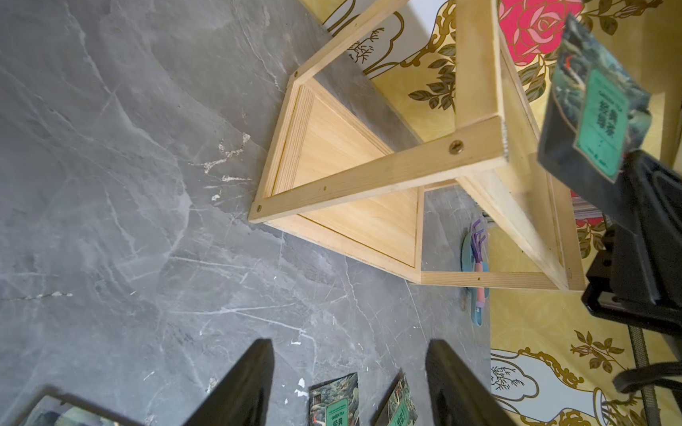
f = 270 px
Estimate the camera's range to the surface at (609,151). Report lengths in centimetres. It's roughly 14.3 centimetres from the lens.
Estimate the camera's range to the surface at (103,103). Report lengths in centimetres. It's roughly 19.9 centimetres from the lens.
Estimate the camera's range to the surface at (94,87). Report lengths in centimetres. It's roughly 19.6 centimetres from the lens.
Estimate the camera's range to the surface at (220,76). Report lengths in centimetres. It's roughly 26.5 centimetres from the lens.
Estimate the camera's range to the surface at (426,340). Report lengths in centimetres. It's roughly 47.7 centimetres from the lens.
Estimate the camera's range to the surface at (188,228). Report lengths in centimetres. It's roughly 23.0 centimetres from the lens.
